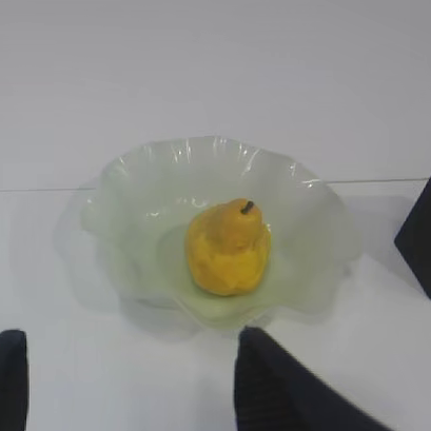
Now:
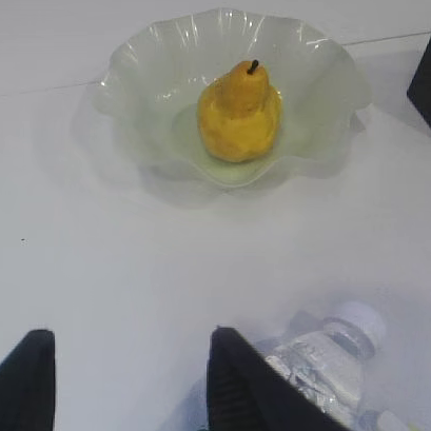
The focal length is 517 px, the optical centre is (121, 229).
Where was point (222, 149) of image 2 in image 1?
[209, 282]
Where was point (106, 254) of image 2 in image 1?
[74, 389]
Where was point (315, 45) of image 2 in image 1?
[308, 185]
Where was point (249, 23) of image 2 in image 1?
[243, 151]
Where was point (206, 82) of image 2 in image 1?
[195, 205]
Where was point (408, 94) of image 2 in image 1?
[396, 242]
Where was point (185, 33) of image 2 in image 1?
[179, 151]
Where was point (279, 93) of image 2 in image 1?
[269, 227]
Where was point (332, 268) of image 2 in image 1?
out of view
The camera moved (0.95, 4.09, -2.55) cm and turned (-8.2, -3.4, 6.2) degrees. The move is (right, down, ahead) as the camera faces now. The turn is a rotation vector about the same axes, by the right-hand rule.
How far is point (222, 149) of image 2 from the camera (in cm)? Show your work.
Same point in image 1: (209, 282)
Lens distortion: small
Without the rotation = (209, 282) rotated by (8.2, 3.4, -6.2) degrees = (242, 197)
Shift in y = 197 - 149 = 48 px
Pixels from centre = 197 - 229 = -32 px
Depth = (focal length * move down - pixels from centre * move ahead) / shift = (517 * 4.09 - (-32) * (-2.55)) / 48 = (2114.53 - 81.6) / 48 = 2032.93 / 48 = 42.4 cm
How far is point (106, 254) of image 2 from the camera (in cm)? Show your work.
Same point in image 1: (74, 389)
Lens distortion: small
Without the rotation = (74, 389) rotated by (8.2, 3.4, -6.2) degrees = (119, 313)
Shift in y = 313 - 254 = 59 px
Pixels from centre = 313 - 229 = 84 px
Depth = (focal length * move down - pixels from centre * move ahead) / shift = (517 * 4.09 - 84 * (-2.55)) / 59 = (2114.53 - (-214.2)) / 59 = 2328.73 / 59 = 39.5 cm
